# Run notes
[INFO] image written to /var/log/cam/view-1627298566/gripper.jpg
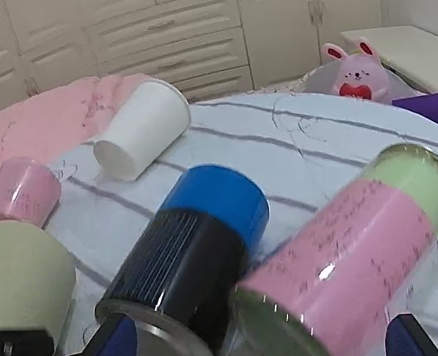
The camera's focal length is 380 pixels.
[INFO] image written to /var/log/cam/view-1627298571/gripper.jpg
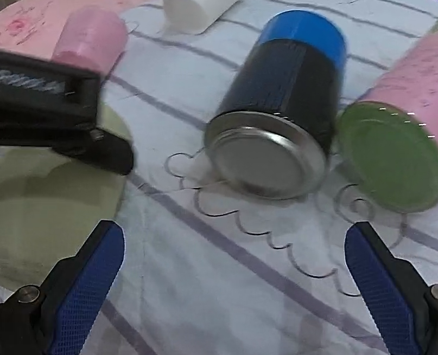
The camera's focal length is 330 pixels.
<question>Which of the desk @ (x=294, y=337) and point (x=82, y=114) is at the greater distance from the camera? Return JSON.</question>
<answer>{"value": "desk @ (x=294, y=337)"}</answer>
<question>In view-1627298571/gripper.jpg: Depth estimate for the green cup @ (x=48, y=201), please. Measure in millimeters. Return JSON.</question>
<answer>{"value_mm": 143}</answer>
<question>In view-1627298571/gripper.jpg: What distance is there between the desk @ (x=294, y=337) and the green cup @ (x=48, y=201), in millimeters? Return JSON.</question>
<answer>{"value_mm": 126}</answer>
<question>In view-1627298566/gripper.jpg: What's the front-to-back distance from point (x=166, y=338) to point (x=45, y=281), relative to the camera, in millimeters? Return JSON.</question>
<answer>{"value_mm": 34}</answer>
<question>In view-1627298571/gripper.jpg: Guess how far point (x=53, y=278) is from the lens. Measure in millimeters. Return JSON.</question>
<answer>{"value_mm": 82}</answer>
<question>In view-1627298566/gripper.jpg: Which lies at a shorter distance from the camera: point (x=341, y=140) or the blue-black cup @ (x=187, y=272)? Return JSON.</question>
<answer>{"value": "blue-black cup @ (x=187, y=272)"}</answer>
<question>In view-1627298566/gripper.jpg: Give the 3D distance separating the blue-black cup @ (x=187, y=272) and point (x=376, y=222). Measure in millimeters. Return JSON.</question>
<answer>{"value_mm": 88}</answer>
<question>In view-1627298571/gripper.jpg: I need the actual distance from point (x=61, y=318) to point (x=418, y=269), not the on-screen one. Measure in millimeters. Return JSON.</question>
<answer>{"value_mm": 149}</answer>
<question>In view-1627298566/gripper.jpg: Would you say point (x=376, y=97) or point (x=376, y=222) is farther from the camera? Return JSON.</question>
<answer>{"value": "point (x=376, y=97)"}</answer>
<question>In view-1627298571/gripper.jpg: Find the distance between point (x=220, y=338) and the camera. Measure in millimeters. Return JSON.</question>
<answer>{"value_mm": 141}</answer>
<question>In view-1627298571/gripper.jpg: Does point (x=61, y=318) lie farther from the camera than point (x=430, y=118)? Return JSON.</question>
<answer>{"value": false}</answer>
